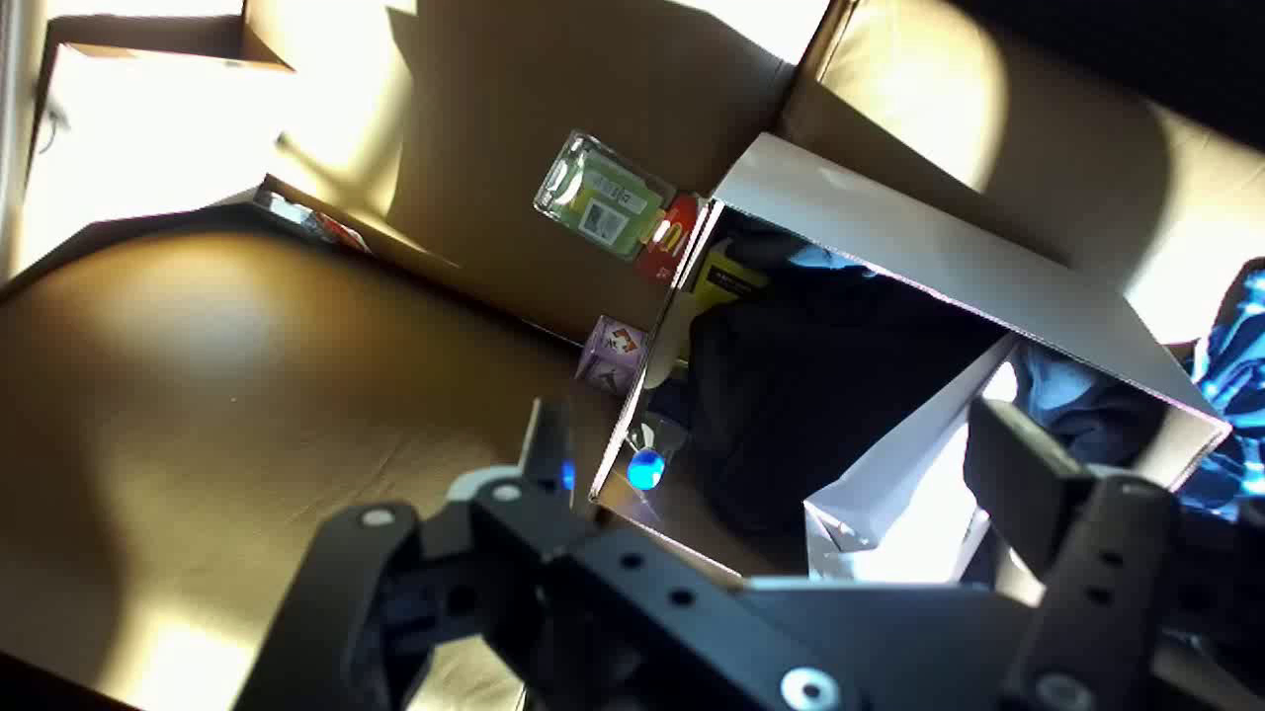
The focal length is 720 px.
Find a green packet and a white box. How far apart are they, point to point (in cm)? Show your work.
Green packet: at (604, 194), depth ~ 75.6 cm
White box: at (888, 213), depth ~ 64.9 cm
Offset across the image ~ 26.3 cm
Depth offset = 75.6 - 64.9 = 10.7 cm
Distance = sqrt(offset across the image**2 + depth offset**2) = sqrt(26.3**2 + 10.7**2) = 28.4 cm
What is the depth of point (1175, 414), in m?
0.537
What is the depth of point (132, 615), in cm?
52.2
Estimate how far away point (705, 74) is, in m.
0.715
